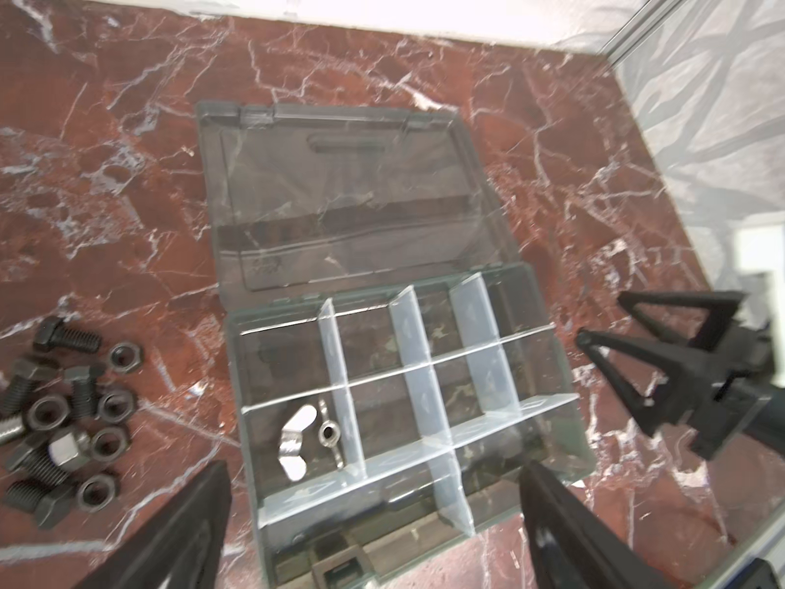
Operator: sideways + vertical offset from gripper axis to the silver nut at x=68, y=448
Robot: Left by 19.6 cm and down by 8.9 cm.
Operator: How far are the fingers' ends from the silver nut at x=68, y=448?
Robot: ~23.3 cm.
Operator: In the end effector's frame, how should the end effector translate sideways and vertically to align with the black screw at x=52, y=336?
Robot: Left by 22.2 cm and down by 3.8 cm.
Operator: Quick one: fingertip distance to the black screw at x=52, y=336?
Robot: ~26.0 cm.
